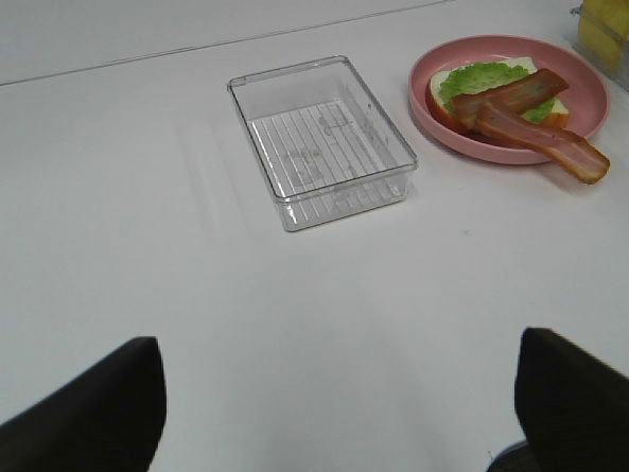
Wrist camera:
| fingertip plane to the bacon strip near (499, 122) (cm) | 41.4 |
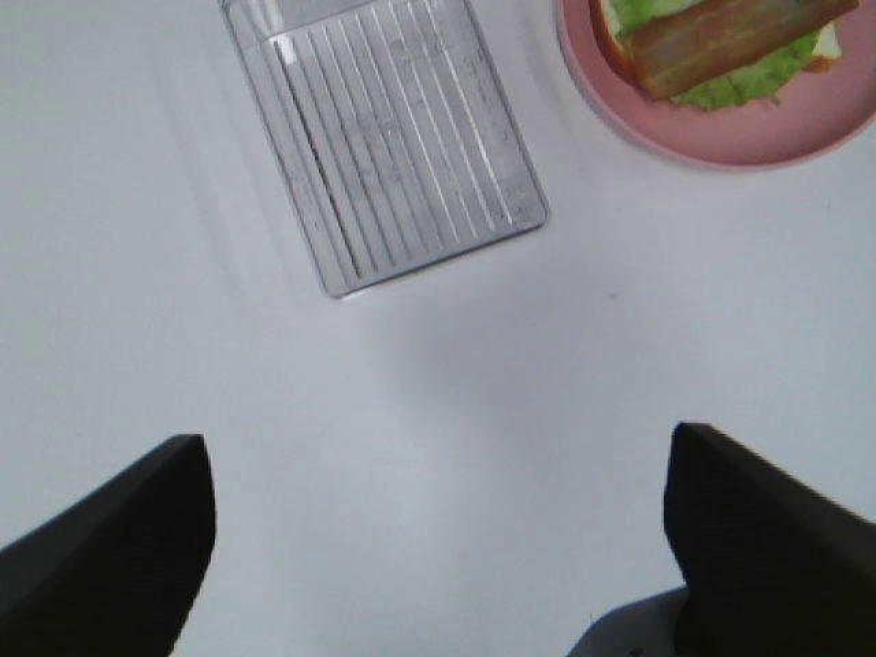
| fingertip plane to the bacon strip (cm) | 30.4 |
